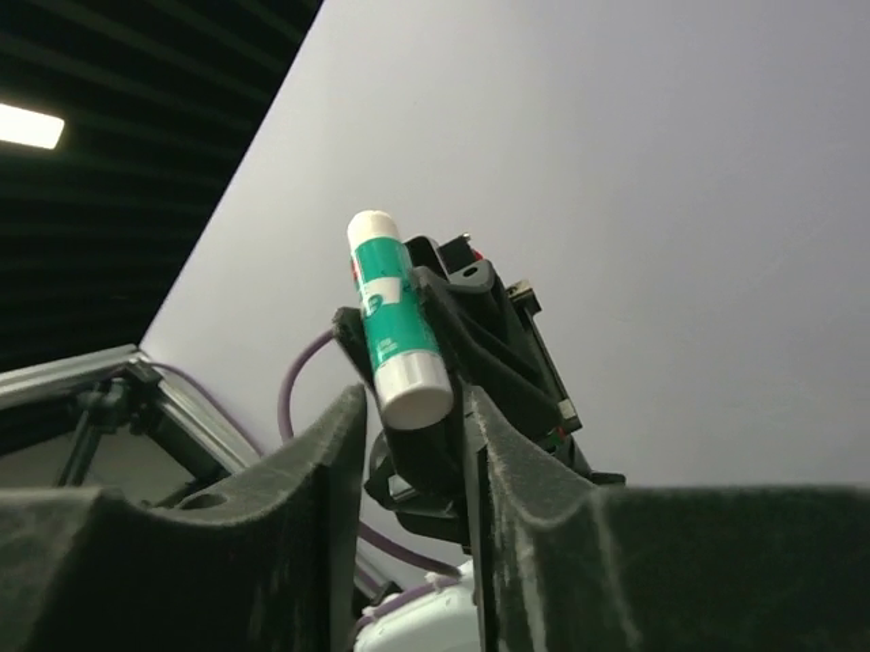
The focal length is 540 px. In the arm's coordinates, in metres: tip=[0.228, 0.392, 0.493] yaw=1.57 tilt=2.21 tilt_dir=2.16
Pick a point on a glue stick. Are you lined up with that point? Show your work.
Glue stick: at (412, 383)
Where the gripper would land, going straight down: (418, 399)
Error right in the picture: about 0.001 m
Error up in the picture: about -0.015 m (measured in the arm's xy plane; from this camera angle, the point appears above the landing spot)
Picture right, in the arm's axes = (cos(yaw), sin(yaw)) = (cos(1.57), sin(1.57)) = (0.001, 1.000)
Picture up, in the arm's axes = (-sin(yaw), cos(yaw)) = (-1.000, 0.001)
Move = error right * picture right + error up * picture up = 0.001 * (0.001, 1.000) + (-0.015) * (-1.000, 0.001) = (0.015, 0.001) m
Goal = tip + move = (0.228, 0.392) + (0.015, 0.001) = (0.243, 0.393) m
Distance to move = sqrt(0.015^2 + 0.001^2) = 0.015 m
Lined up (within 0.02 m)? 0.015 < 0.02, so yes
